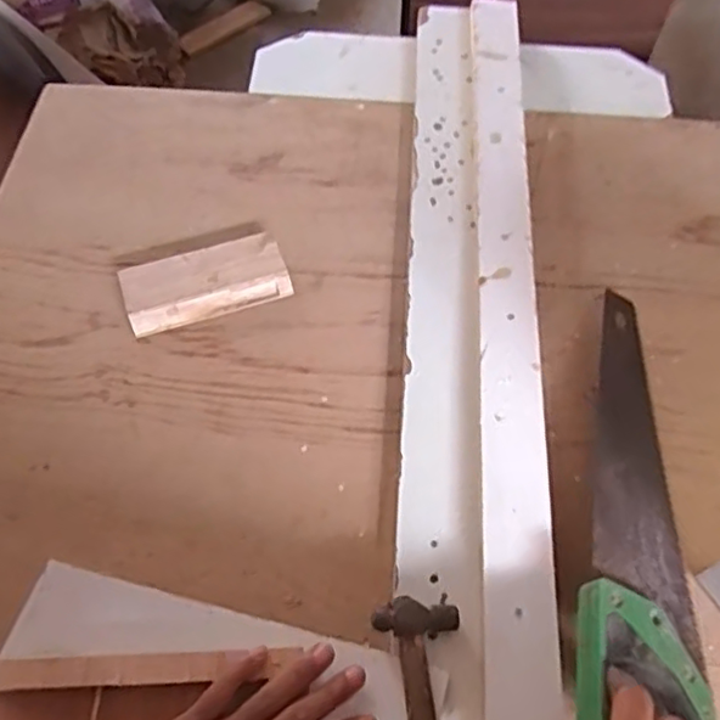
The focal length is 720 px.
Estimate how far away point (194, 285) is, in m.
0.70
